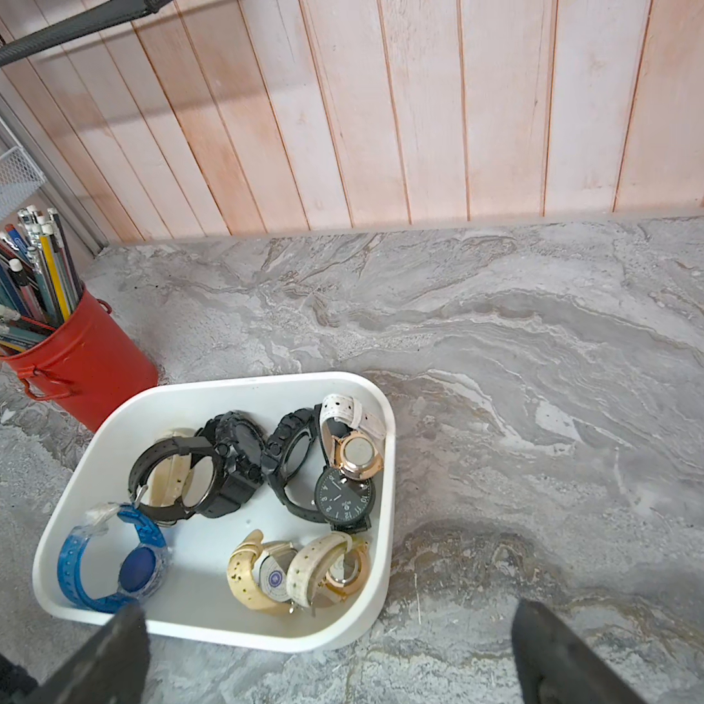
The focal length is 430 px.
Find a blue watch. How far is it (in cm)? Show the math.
Position in the image: (143, 568)
Edges: (86, 524), (139, 602)
Size in the image = √((139 - 86)² + (602 - 524)²) = 94 px
Physical size ≈ 6.4 cm
Distance from the camera = focal length · physical size / size in the image = 430 · 6.4 / 94 = 29.3 cm
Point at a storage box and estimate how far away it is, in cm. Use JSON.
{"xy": [195, 608], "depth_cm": 30.5}
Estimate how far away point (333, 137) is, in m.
0.48
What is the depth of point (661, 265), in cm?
36.6
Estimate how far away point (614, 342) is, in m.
0.34
